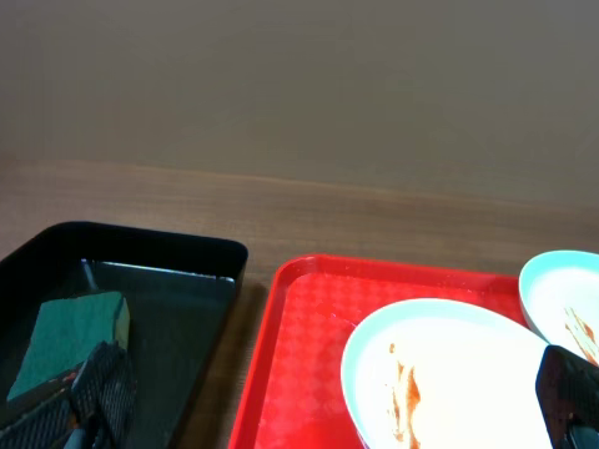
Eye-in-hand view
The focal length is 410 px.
(1) If the left and right halves of the photo were swapped, would the green sponge at (81, 322) end up in the right half?
Solution: yes
(2) From the middle of the image, which direction, left or right, should a sideways sweep go so that it reaches the border having never met the green sponge at (81, 322)?
Solution: right
